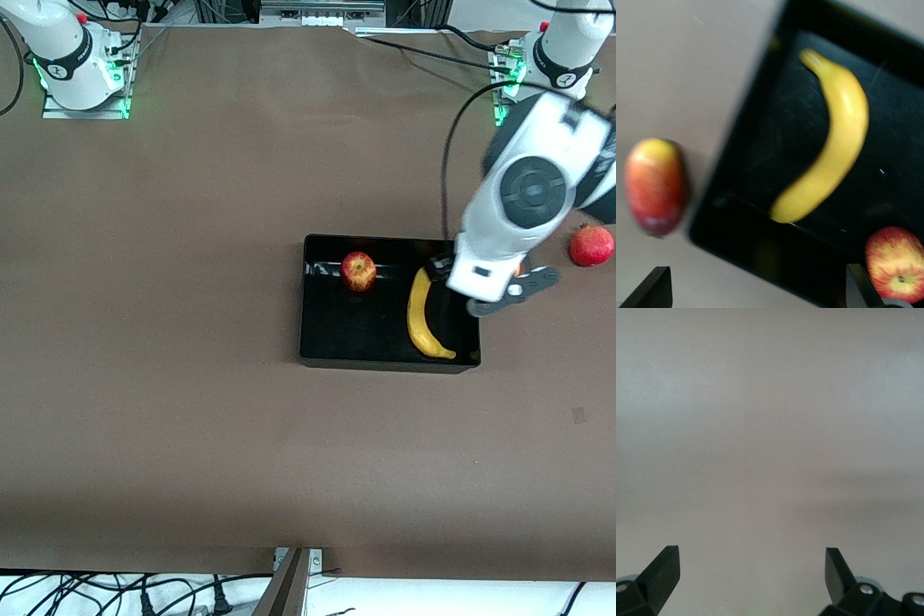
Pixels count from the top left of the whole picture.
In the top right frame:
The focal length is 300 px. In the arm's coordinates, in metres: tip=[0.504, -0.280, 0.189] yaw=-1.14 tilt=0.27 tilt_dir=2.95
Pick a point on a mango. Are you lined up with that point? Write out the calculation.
Mango: pixel (655, 186)
Going straight down, the gripper lands at: (796, 163)
Error right in the picture ≈ -0.153 m
Error up in the picture ≈ -0.017 m
Picture right, in the arm's axes = (cos(yaw), sin(yaw)) = (cos(-1.14), sin(-1.14)) = (0.418, -0.909)
Picture up, in the arm's axes = (-sin(yaw), cos(yaw)) = (0.909, 0.418)
Move = error right · picture right + error up · picture up = -0.153 · (0.418, -0.909) + (-0.017) · (0.909, 0.418) = (-0.079, 0.132) m
Target = tip + move = (0.504, -0.280) + (-0.079, 0.132) = (0.425, -0.148) m
Length of the move = √((-0.079)² + 0.132²) = 0.154 m
Lined up (within 0.02 m)? 0.154 ≥ 0.02, so no
